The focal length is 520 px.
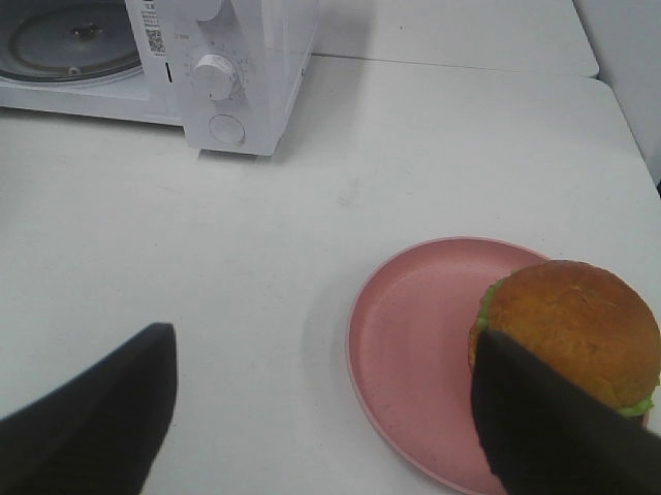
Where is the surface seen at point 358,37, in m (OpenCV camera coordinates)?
(0.039, -0.267, 0.723)

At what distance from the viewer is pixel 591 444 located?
76 millimetres

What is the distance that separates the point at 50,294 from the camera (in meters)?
0.43

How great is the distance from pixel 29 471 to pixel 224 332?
351mm

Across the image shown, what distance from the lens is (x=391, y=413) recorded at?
35.2cm

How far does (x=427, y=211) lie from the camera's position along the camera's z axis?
0.50m

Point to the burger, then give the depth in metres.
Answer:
[567,324], 0.301 metres

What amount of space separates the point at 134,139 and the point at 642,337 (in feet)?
1.65

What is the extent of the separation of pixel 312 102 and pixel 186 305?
1.006 ft

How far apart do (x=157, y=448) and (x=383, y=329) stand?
298 millimetres

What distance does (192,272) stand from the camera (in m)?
0.44

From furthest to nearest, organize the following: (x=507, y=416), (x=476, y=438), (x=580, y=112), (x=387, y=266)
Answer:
1. (x=580, y=112)
2. (x=387, y=266)
3. (x=476, y=438)
4. (x=507, y=416)

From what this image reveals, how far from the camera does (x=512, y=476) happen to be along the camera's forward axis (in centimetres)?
10.1

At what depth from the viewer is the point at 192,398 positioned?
369 millimetres

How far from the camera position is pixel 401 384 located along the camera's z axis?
0.37 m

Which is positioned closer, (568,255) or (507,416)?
(507,416)

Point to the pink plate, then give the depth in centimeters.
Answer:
(413, 341), 39.0 centimeters

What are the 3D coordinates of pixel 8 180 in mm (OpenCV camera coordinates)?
(-322, -48, 522)

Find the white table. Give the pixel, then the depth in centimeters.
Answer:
(444, 155), 55.4 centimeters

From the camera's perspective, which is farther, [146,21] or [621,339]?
[146,21]
